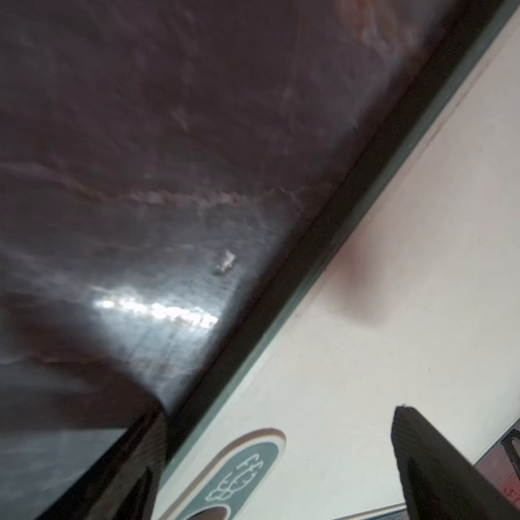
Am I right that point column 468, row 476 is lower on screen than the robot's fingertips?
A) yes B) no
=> A) yes
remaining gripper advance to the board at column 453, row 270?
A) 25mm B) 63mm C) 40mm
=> C) 40mm
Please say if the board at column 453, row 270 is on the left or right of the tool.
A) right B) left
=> A) right
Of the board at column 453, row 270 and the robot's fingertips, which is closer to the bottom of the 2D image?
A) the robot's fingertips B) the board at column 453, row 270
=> A) the robot's fingertips
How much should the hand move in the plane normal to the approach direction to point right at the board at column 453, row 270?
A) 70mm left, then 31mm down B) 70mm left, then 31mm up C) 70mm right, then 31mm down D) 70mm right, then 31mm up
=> D) 70mm right, then 31mm up
